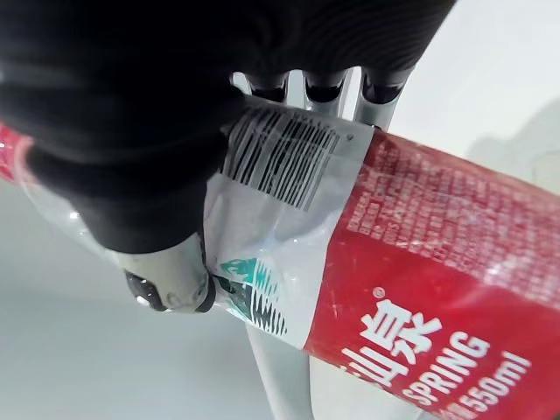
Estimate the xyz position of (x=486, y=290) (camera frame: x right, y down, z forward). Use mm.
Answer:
(52, 17, 64)

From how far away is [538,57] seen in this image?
0.163 meters

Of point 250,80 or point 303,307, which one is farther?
point 250,80

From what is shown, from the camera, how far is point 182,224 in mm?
61

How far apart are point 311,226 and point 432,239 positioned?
3.0 centimetres

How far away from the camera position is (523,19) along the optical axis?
0.173m

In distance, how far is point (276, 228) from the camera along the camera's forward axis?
0.075 meters

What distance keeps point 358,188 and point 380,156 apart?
1.3cm

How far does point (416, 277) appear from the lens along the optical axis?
0.221ft

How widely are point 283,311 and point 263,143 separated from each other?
2.01 inches

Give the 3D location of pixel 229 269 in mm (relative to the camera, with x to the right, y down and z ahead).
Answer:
(-13, 15, 82)

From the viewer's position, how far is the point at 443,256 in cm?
6.6

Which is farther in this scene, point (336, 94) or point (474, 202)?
point (336, 94)

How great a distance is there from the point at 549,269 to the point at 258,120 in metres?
0.085

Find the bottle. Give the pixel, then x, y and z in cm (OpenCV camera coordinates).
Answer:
(421, 262), at (3.8, 1.1, 6.7)

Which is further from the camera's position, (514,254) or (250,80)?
(250,80)

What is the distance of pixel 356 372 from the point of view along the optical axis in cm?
8.3

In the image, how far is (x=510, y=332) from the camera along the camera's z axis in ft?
0.208
